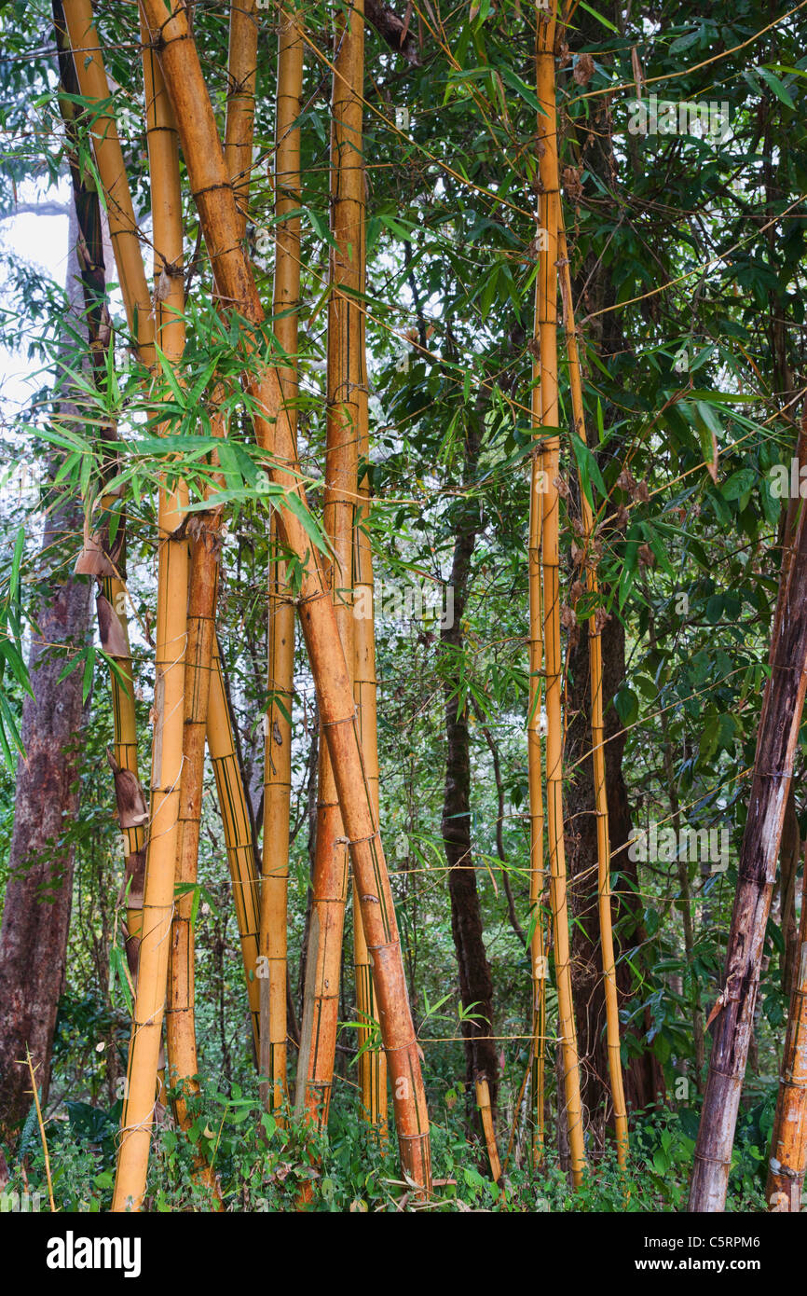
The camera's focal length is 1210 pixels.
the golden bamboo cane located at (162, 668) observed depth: 3.45 m
